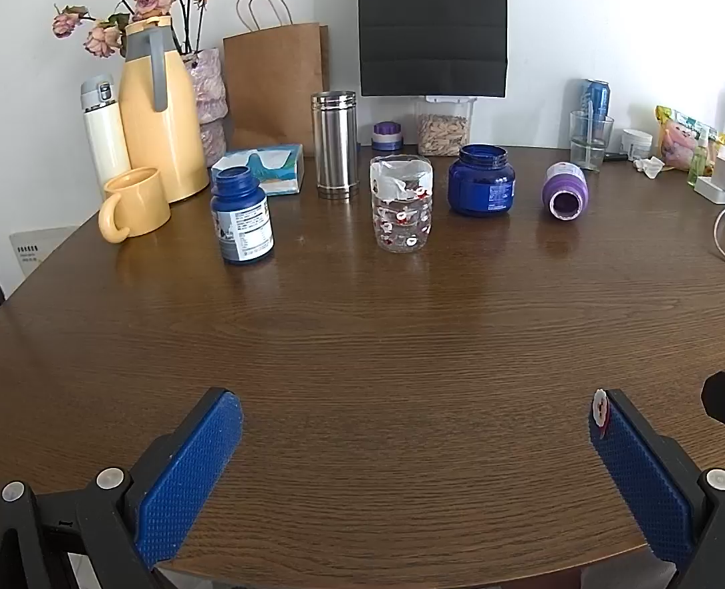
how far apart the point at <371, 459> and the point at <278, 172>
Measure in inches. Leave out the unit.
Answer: 17.7
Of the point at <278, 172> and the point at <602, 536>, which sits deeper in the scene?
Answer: point at <278, 172>
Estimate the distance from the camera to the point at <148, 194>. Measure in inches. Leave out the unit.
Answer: 20.4
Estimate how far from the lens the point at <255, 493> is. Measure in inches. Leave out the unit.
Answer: 9.1
